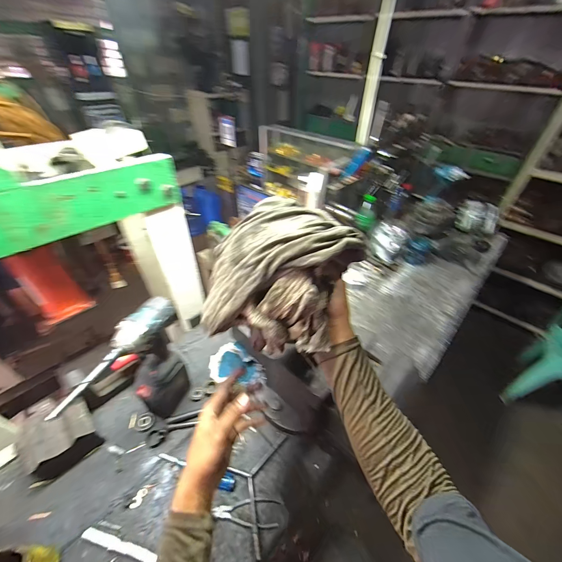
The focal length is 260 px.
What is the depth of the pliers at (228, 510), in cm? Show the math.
Edge pixels: (213, 515), (278, 523)
Real size parallel to the image plane ≈ 13.8 cm
Apparent size = √((278 − 213)² + (523 − 515)²) = 65 px
Depth = focal length × real size / apparent size = 260 × 13.8 / 65 = 55.2 cm
